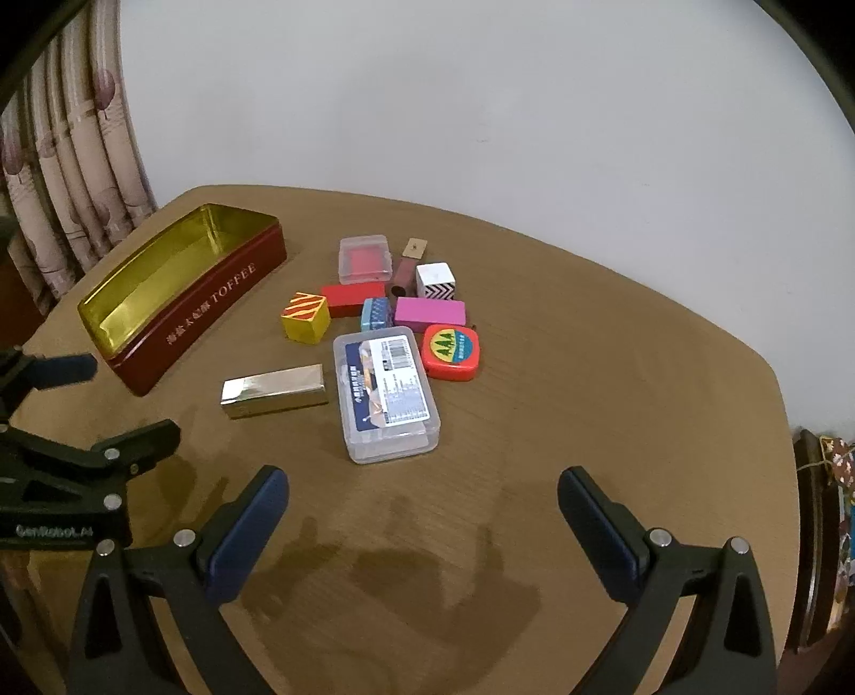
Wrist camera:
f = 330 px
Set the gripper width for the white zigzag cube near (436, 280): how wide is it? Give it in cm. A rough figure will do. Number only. 3
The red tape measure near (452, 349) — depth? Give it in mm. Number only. 253
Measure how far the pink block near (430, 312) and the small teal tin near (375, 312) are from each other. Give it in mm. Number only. 48
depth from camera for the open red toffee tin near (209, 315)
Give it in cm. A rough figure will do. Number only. 28
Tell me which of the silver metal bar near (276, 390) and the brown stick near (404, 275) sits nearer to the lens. silver metal bar
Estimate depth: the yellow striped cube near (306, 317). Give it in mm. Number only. 252
